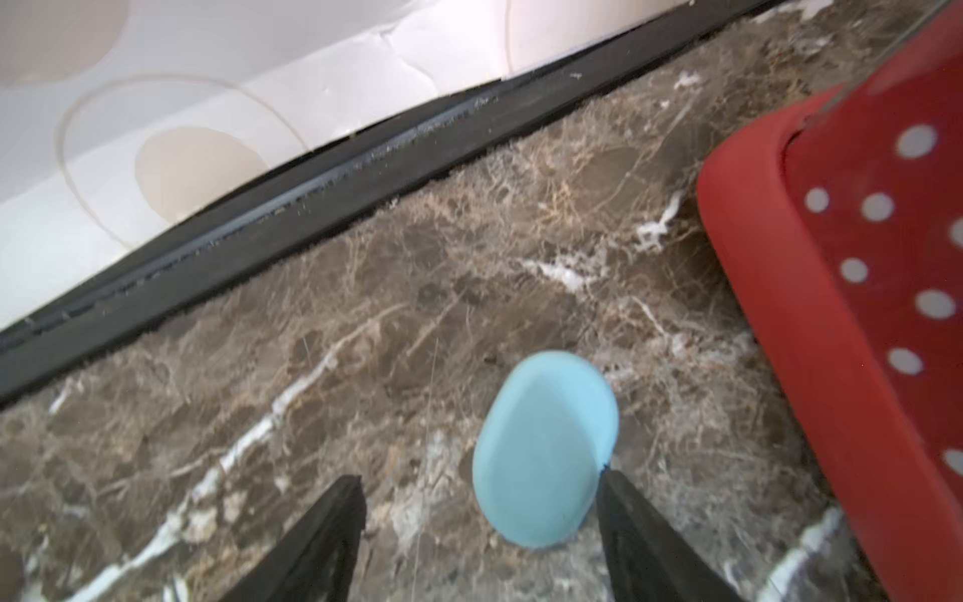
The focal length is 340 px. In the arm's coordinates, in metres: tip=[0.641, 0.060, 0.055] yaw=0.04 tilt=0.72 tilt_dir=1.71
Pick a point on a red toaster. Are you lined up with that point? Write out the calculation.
Red toaster: pixel (859, 312)
Spot straight below the gripper: (484, 482)
Gap right in the picture ≈ 0.103 m
Gap up in the picture ≈ 0.045 m
Picture right, in the arm's axes = (cos(yaw), sin(yaw)) = (cos(0.04), sin(0.04)) = (0.999, 0.040)
Picture up, in the arm's axes = (-sin(yaw), cos(yaw)) = (-0.040, 0.999)
Move = gap right × picture right + gap up × picture up = 0.103 × (0.999, 0.040) + 0.045 × (-0.040, 0.999) = (0.101, 0.049) m
New position = tip + move = (0.641, 0.060) + (0.101, 0.049) = (0.742, 0.109) m
Length of the move = √(0.101² + 0.049²) = 0.112 m
Lined up (within 0.02 m)? 0.112 ≥ 0.02, so no
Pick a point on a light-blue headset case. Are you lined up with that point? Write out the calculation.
Light-blue headset case: pixel (547, 448)
Spot straight below the gripper: (484, 482)
Gap right in the picture ≈ 0.019 m
Gap up in the picture ≈ 0.009 m
Picture right, in the arm's axes = (cos(yaw), sin(yaw)) = (cos(0.04), sin(0.04)) = (0.999, 0.040)
Picture up, in the arm's axes = (-sin(yaw), cos(yaw)) = (-0.040, 0.999)
Move = gap right × picture right + gap up × picture up = 0.019 × (0.999, 0.040) + 0.009 × (-0.040, 0.999) = (0.019, 0.010) m
New position = tip + move = (0.641, 0.060) + (0.019, 0.010) = (0.660, 0.070) m
Length of the move = √(0.019² + 0.010²) = 0.021 m
Lined up (within 0.02 m)? 0.021 ≥ 0.02, so no
